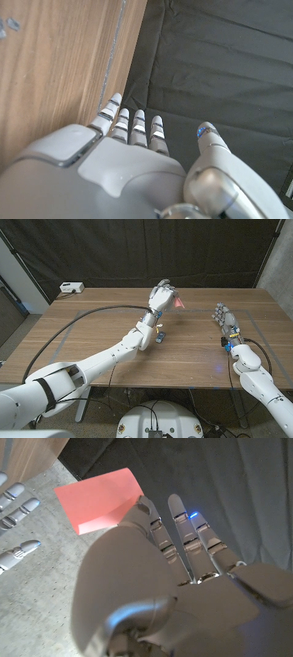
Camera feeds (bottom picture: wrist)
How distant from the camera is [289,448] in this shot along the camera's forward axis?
1.020 feet

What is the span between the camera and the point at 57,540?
2.298ft

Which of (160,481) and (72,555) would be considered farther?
(72,555)

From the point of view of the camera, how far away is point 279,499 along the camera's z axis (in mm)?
388

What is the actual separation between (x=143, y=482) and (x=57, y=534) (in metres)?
0.49

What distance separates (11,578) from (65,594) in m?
0.21

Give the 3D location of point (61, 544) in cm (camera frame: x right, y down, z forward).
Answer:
(-42.3, -1.4, 70.9)

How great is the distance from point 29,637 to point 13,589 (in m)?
0.20

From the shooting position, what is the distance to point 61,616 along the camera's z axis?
678mm

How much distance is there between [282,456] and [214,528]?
0.28m

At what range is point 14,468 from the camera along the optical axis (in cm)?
46.2

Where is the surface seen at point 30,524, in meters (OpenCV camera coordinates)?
(-0.511, -0.092, 0.637)

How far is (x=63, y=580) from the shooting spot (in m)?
0.70

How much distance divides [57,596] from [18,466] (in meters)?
0.51

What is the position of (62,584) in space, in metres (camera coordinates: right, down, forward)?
(-0.412, 0.172, 0.695)

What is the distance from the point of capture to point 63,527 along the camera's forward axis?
2.372 feet

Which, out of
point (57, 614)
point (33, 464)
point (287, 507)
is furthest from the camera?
point (57, 614)

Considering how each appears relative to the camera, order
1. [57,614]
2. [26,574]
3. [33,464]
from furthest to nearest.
[57,614] → [26,574] → [33,464]

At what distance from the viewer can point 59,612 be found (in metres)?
0.68

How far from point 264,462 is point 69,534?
2.712 ft

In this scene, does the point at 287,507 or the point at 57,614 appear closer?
the point at 287,507

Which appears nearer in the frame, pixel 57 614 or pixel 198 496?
pixel 198 496

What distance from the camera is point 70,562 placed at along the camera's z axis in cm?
72.7
